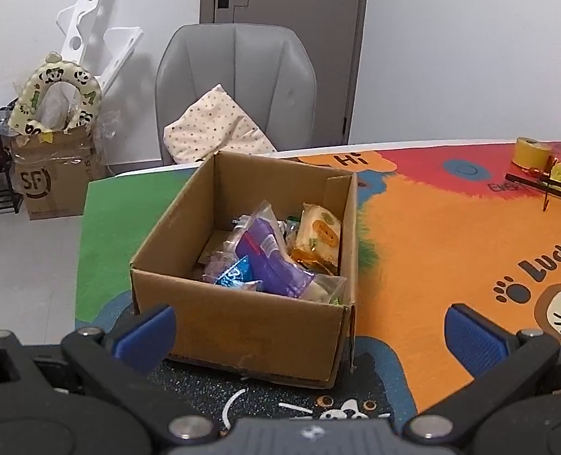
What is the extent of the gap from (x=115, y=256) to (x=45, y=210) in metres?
1.587

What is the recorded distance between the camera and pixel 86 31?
5.113 feet

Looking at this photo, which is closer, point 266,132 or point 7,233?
point 266,132

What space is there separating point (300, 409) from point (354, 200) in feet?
0.625

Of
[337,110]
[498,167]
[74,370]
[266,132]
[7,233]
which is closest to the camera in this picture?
[74,370]

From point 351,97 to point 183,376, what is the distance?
2224mm

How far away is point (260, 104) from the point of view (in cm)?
121.9

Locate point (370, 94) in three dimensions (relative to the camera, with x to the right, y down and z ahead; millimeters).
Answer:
(482, -717, 2099)

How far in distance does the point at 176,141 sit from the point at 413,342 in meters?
0.901

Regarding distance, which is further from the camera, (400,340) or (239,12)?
(239,12)

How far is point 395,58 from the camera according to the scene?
1824 mm

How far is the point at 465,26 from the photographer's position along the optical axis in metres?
1.331

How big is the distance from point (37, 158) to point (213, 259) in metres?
1.589

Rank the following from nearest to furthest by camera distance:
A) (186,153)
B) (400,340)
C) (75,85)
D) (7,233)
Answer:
(400,340)
(186,153)
(75,85)
(7,233)

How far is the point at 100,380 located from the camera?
0.074 m

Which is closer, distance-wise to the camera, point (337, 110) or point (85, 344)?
point (85, 344)

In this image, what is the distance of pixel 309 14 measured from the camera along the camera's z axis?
6.413 feet

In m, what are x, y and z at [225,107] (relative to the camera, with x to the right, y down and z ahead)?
(-0.161, -0.345, 1.149)

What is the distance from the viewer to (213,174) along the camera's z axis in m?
0.449

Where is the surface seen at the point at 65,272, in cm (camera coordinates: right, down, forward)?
(-87.1, 18.7, 149.5)

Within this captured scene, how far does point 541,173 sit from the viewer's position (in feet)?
2.326

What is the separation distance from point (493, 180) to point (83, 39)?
1.744m

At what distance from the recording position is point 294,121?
118.3cm
